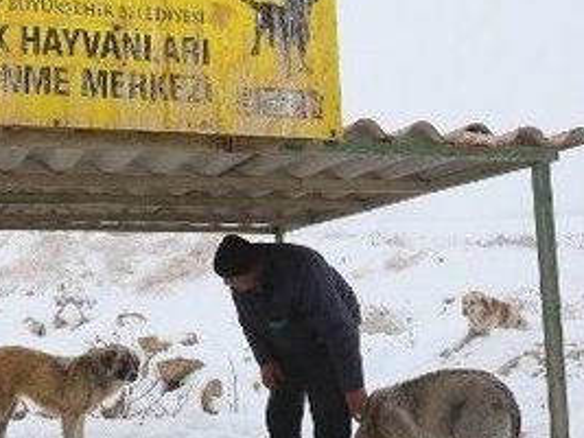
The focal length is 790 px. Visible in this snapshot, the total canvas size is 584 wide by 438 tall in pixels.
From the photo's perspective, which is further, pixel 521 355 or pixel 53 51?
pixel 521 355

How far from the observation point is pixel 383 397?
601 centimetres

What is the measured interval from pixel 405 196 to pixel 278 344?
5.21ft

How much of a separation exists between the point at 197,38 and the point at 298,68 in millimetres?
574

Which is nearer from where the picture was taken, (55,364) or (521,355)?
(55,364)

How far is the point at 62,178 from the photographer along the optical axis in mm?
5328

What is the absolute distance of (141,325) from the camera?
1631cm

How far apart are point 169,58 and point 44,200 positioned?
2643 mm

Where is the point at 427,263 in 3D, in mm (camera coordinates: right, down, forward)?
(4026, 1387, 24931)

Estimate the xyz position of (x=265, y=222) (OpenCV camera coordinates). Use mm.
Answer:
(-303, 37, 8703)

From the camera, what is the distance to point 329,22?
455cm

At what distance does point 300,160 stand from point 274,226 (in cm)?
373

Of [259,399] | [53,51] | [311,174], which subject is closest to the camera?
[53,51]

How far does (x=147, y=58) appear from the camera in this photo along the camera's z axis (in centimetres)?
405

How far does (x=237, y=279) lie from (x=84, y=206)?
174 centimetres

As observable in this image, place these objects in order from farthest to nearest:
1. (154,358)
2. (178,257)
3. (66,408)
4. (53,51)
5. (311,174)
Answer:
(178,257), (154,358), (66,408), (311,174), (53,51)

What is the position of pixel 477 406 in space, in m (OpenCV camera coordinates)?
(1.27, 1.30, 5.69)

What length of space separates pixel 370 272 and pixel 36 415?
15846mm

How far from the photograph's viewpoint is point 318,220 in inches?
332

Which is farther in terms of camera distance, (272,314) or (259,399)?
(259,399)

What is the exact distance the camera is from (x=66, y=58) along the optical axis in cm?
390

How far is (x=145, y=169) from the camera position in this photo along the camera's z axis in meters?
5.40

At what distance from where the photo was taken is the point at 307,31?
14.6ft
